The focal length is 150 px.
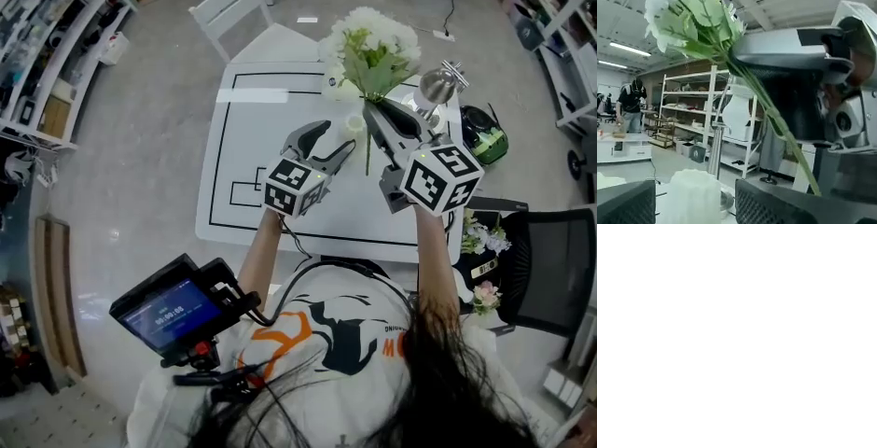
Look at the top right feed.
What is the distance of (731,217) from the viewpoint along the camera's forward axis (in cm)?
37.5

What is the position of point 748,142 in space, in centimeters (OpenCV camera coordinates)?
(18.5, 47.8, 237.6)

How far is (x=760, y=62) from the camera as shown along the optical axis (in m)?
0.120

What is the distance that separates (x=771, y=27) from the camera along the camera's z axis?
2.642m

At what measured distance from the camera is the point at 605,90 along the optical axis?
3.586 meters

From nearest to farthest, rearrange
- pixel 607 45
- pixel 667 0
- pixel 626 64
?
pixel 667 0 < pixel 607 45 < pixel 626 64

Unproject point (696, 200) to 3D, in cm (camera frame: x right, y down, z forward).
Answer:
(-3.1, 7.7, 11.3)

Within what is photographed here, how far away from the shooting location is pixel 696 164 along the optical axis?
2.610 meters

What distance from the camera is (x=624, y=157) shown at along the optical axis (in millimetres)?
1804

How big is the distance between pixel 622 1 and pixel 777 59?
3.159m

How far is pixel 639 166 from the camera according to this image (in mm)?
1902

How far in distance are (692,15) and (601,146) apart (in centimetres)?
232.4

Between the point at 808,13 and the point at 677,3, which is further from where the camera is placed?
the point at 808,13

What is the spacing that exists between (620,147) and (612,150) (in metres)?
0.257

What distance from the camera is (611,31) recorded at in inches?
100.34

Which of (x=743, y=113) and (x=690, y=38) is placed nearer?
(x=690, y=38)

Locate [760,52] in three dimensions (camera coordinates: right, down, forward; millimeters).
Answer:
(19, -47, 115)

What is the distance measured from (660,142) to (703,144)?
120.3 cm

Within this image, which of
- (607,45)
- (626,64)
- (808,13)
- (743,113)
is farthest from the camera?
(626,64)

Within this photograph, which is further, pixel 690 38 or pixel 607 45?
pixel 607 45

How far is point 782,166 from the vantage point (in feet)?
8.690

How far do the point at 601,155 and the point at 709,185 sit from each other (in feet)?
7.706

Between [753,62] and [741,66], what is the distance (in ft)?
0.044
